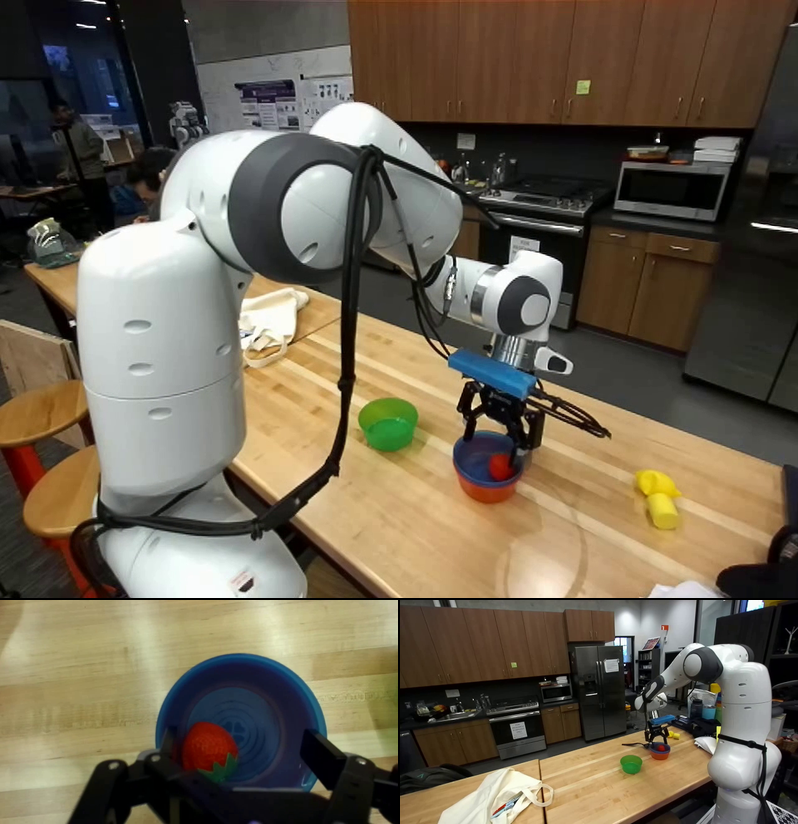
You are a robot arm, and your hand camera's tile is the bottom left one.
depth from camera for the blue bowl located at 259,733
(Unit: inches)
approx. 6.7 inches

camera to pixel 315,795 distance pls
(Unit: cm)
approx. 9.4 centimetres

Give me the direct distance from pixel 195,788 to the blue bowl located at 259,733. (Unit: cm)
approx. 9.8 centimetres

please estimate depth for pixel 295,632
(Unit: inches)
approx. 8.8 inches

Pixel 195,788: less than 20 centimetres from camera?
yes

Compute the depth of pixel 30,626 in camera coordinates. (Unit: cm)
approx. 23.1 centimetres

